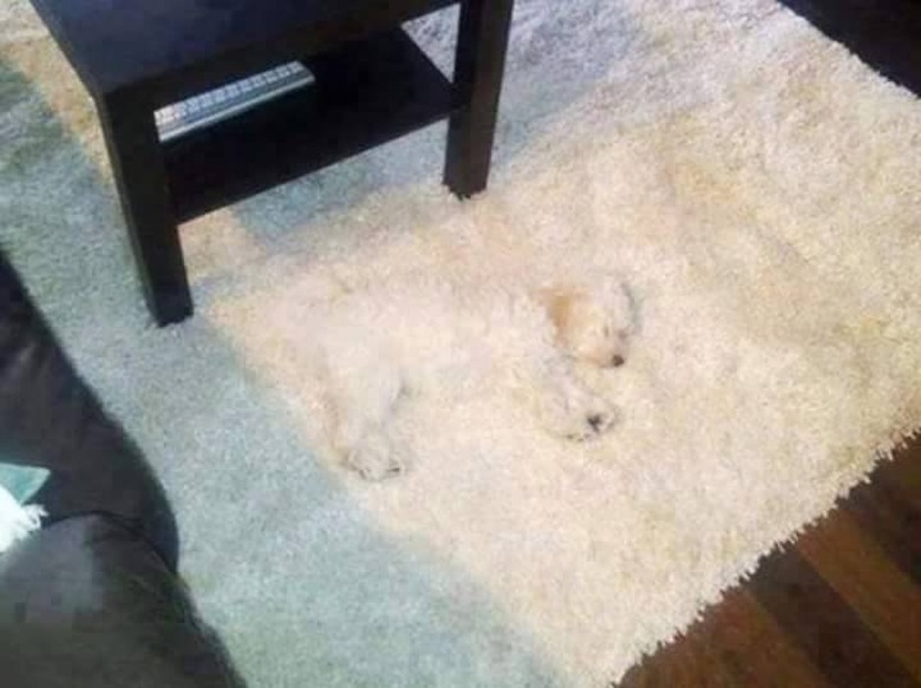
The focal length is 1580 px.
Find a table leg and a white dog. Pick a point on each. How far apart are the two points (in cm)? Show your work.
Table leg: pixel (145, 204), depth: about 223.4 cm
White dog: pixel (465, 356), depth: about 242.6 cm
Gap across the image: about 50.2 cm
Depth gap = 242.6 - 223.4 = 19.2 cm
Distance = sqrt(gap across the image^2 + depth gap^2) = sqrt(50.2^2 + 19.2^2) = 53.7 cm
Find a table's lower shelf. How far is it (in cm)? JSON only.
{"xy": [309, 124], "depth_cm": 242.8}
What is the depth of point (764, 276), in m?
2.625
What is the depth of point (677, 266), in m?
2.621
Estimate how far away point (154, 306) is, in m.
2.433
